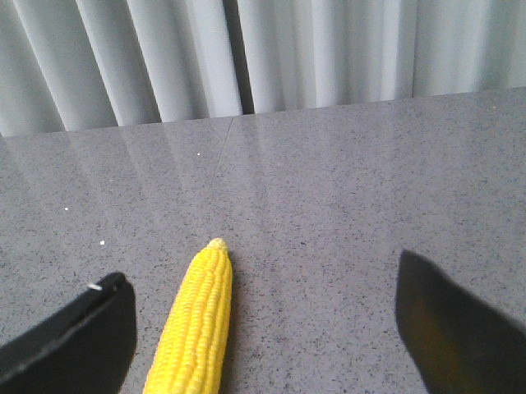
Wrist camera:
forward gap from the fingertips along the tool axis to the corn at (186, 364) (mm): 114
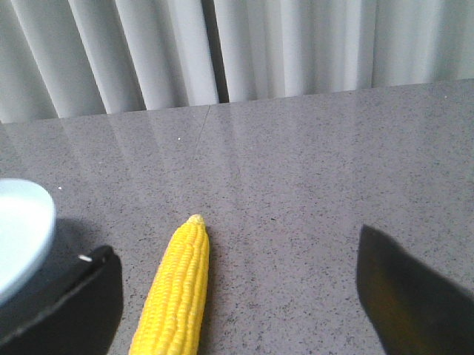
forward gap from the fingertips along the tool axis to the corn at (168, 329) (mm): 113
